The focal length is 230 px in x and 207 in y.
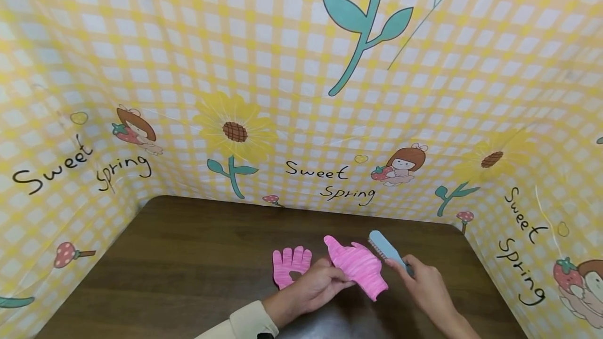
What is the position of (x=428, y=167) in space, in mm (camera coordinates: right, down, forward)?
(296, -7, 581)

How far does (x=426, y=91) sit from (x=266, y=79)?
0.973ft

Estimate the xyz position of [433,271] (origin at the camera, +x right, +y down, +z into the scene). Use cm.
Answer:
(22.6, 21.0, 42.4)

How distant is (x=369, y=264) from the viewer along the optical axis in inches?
18.42

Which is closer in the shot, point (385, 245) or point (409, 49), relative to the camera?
point (409, 49)

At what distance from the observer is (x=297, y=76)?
39.1 centimetres

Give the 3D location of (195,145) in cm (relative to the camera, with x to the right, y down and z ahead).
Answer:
(-27.2, -6.4, 54.2)

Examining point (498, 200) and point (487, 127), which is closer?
point (487, 127)

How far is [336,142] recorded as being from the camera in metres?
0.500

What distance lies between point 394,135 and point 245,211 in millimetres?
498

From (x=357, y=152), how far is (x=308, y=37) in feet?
0.907

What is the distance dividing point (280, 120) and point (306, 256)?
39.7cm

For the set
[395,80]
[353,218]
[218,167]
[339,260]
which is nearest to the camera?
[395,80]

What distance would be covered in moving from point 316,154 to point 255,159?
0.496ft

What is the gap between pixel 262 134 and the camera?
0.498m

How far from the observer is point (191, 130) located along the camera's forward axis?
20.35 inches

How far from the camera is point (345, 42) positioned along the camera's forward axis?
1.150 feet

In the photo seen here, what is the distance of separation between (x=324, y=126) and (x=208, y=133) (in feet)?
0.884

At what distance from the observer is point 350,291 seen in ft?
1.801

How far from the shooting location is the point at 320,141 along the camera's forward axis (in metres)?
0.497

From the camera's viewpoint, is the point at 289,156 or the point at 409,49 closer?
the point at 409,49

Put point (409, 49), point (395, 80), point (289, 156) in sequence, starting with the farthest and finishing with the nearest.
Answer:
point (289, 156) > point (395, 80) > point (409, 49)

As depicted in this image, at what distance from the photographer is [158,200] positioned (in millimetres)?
709
